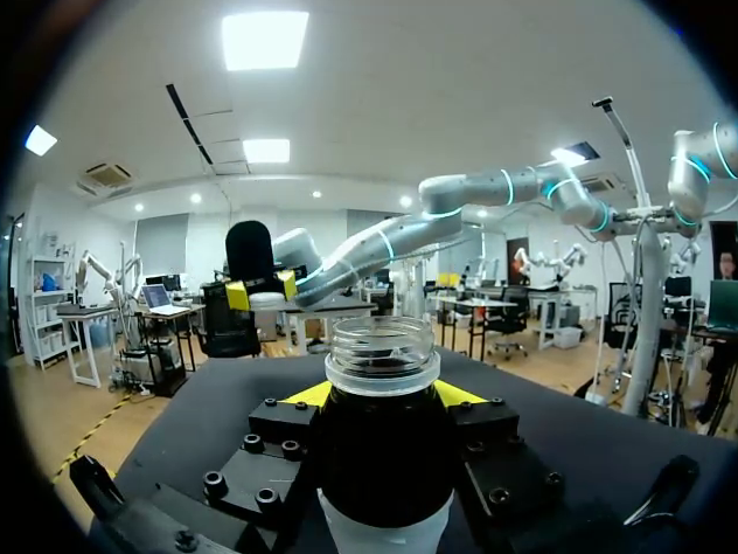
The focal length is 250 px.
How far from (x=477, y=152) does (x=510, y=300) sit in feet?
6.498

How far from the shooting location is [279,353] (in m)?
2.554

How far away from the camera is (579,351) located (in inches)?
94.63

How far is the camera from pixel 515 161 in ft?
7.901

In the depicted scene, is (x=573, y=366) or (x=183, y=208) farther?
(x=183, y=208)

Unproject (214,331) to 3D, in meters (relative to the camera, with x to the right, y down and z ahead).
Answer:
(-1.077, 0.364, 1.447)

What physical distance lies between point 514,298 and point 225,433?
343.6cm

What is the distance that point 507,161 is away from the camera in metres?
2.452

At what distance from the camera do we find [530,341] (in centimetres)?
321.9

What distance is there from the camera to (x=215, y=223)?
10.850 ft

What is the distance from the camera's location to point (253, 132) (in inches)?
71.43

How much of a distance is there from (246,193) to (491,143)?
305.8 centimetres

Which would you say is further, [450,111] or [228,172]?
[228,172]

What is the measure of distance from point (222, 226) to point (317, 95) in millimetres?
2728

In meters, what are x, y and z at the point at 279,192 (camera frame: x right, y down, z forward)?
(-1.217, -1.154, 3.078)

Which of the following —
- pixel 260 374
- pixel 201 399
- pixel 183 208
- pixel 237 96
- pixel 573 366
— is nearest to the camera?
pixel 201 399

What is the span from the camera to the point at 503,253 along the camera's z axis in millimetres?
4919

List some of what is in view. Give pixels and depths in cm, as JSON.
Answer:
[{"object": "bottle", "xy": [384, 441], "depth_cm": 7.8}]
